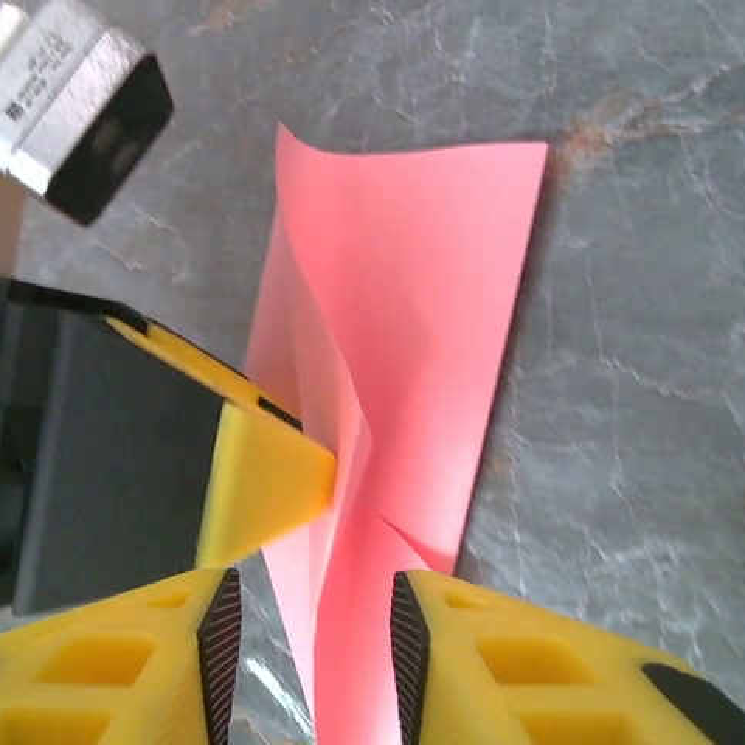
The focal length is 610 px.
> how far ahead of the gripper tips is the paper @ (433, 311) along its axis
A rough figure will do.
~0.08 m.
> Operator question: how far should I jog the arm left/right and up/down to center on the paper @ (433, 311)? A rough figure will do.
0.03 m right / 0.02 m up.
